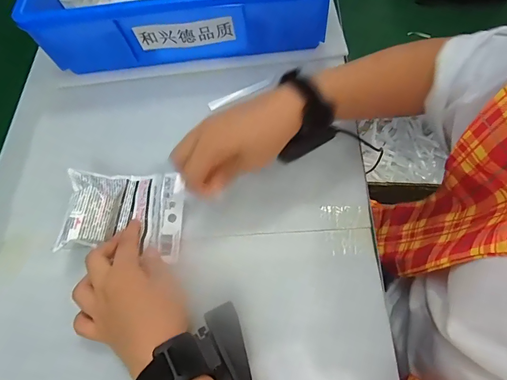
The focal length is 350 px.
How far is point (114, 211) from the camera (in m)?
0.355
